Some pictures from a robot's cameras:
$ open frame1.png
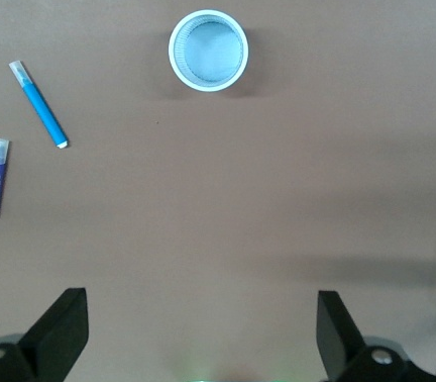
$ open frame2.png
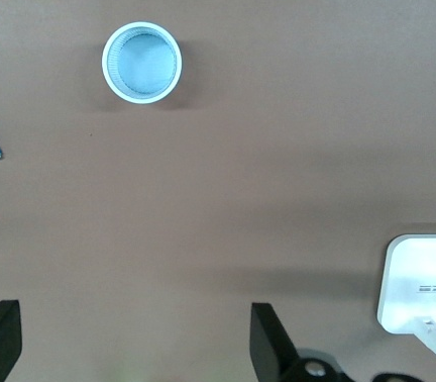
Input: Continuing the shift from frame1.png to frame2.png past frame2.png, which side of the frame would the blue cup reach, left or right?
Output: left
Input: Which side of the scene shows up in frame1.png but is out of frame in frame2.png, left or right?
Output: left
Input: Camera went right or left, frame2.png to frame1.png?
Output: left
